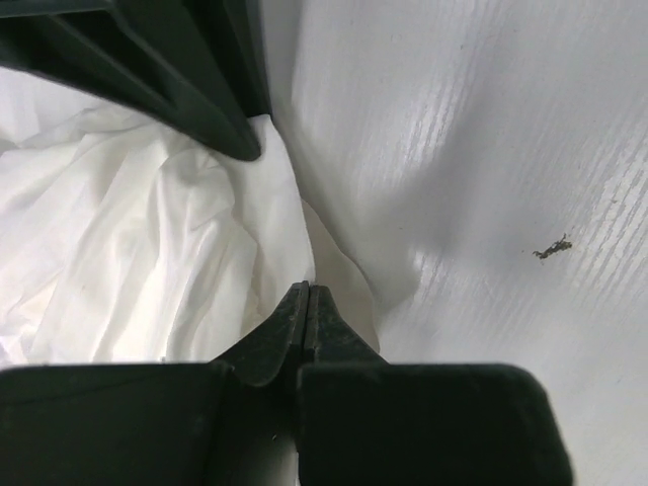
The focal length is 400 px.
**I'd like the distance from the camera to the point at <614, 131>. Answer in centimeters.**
11.9

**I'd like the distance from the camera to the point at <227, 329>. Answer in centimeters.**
15.3

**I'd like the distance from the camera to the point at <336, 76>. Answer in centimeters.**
14.8

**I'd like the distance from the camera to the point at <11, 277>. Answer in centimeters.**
19.4

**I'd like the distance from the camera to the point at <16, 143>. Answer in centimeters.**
25.1

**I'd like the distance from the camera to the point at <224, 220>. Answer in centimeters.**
15.7

